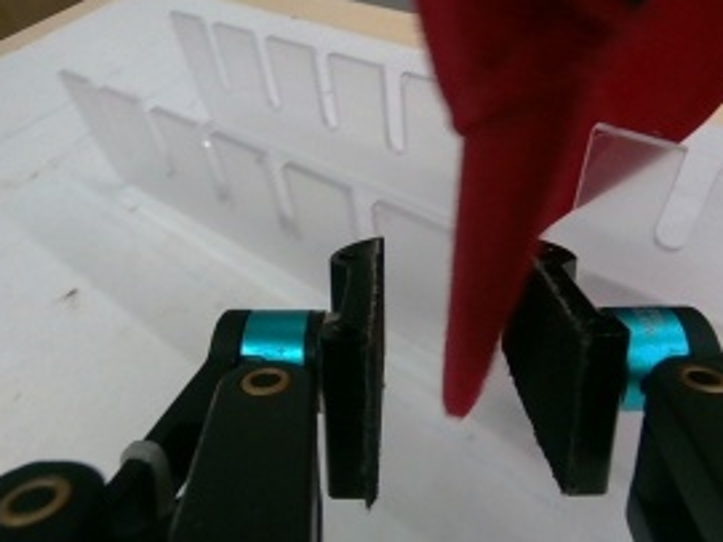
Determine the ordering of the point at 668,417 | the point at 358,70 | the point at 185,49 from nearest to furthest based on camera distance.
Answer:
the point at 668,417
the point at 358,70
the point at 185,49

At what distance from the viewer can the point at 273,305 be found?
0.737 ft

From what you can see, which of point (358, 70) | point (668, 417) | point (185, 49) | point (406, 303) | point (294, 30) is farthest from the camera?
point (294, 30)

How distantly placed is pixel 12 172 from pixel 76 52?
157 millimetres

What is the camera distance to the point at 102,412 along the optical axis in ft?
0.683

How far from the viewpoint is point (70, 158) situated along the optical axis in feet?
1.107

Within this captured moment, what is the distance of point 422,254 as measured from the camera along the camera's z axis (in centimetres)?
16.6

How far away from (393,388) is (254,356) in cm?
11.1

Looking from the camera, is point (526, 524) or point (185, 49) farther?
point (185, 49)

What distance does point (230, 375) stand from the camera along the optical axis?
74 mm

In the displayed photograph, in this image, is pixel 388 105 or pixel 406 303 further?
pixel 388 105

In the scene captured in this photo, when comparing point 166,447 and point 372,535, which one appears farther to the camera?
point 372,535

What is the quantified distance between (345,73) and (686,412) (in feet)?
0.681

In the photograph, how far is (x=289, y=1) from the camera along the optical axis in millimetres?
483

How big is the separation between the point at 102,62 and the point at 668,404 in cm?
45.3

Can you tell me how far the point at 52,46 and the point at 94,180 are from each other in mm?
220

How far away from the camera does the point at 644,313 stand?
0.082 meters

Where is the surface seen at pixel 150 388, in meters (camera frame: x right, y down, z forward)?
(-0.075, 0.042, 0.211)

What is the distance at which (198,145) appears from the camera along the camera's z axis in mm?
216

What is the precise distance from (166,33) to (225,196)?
0.272 meters

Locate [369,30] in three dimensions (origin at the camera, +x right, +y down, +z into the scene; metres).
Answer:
(0.006, -0.173, 0.415)

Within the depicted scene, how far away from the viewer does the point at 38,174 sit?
1.090 ft

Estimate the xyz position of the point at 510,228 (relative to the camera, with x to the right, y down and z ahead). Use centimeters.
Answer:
(2.3, -0.6, 8.7)
